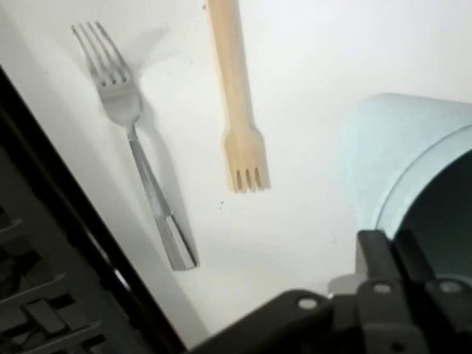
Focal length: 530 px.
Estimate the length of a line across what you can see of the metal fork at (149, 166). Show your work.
True size ≈ 20.0 cm
Edge pixels: (89, 21), (192, 268)
Size in the image = √((192 − 89)² + (268 − 21)²) = 268 px
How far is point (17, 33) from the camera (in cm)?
33.8
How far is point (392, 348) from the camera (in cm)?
9.7
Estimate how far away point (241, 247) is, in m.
0.439
